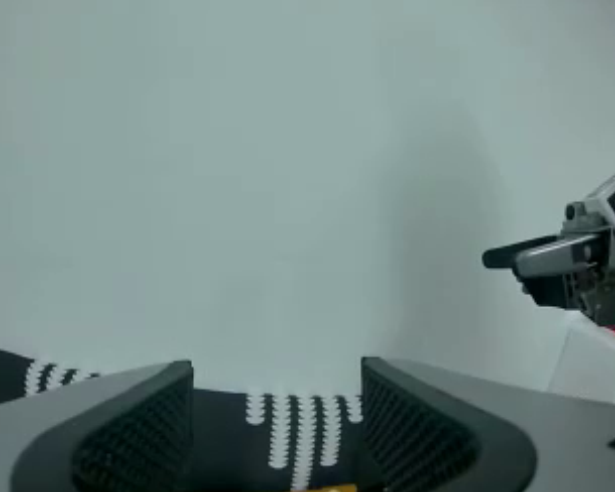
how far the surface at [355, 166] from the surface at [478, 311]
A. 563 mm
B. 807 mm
A.
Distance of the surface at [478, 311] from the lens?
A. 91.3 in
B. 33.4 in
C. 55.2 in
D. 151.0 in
B.
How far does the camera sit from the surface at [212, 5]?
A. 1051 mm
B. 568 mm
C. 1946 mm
B.
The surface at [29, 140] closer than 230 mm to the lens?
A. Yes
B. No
B.
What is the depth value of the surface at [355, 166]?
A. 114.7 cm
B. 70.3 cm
B.
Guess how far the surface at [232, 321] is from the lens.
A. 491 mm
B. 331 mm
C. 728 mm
C.
